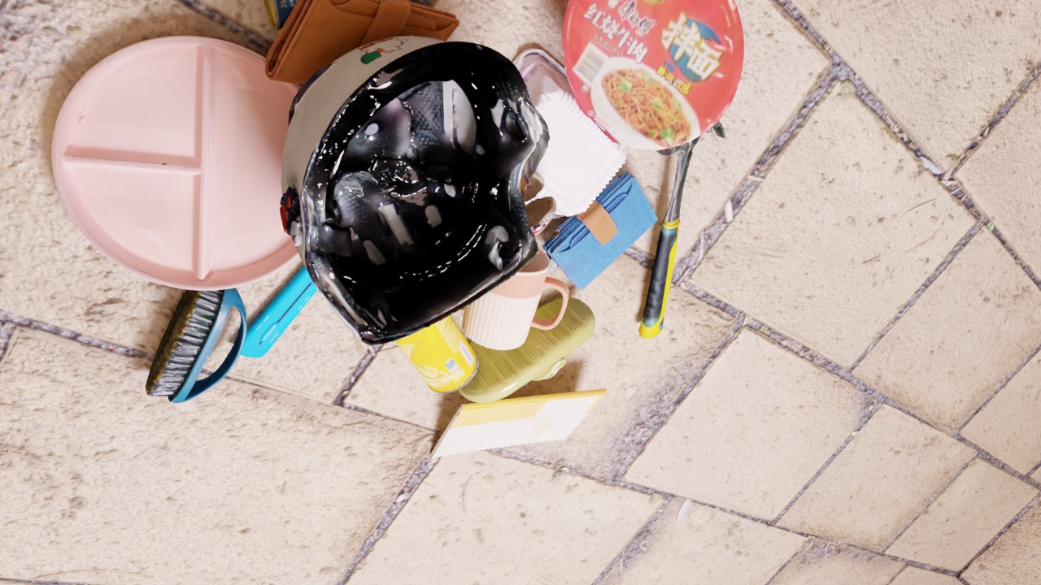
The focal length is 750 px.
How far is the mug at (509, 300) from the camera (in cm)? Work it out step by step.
Endpoints: (475, 343), (559, 279)
Physical span ~ 12.0 cm
Span in the image = sqrt((559 - 475)**2 + (343 - 279)**2) = 106 px
Depth = focal length * physical span / span in the image = 750 * 12.0 / 106 = 84.9 cm
